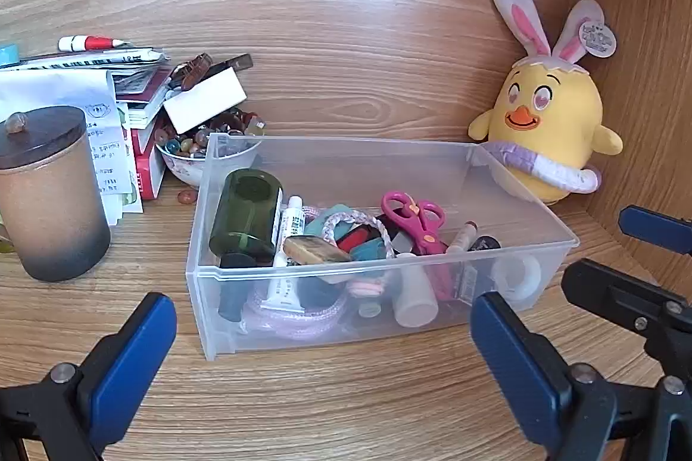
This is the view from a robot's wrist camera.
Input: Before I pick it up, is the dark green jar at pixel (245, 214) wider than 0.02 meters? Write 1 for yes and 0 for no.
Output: 1
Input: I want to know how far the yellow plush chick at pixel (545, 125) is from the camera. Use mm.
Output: Approximately 340 millimeters.
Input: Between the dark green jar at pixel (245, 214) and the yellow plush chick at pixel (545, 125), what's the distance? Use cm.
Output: Approximately 32.4 centimeters.
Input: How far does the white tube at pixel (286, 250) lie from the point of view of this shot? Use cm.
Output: Approximately 20.9 centimeters.
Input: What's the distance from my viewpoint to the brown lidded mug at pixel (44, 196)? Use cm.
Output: Approximately 19.0 centimeters.
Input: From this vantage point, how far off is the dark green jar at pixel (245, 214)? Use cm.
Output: Approximately 21.7 centimeters.
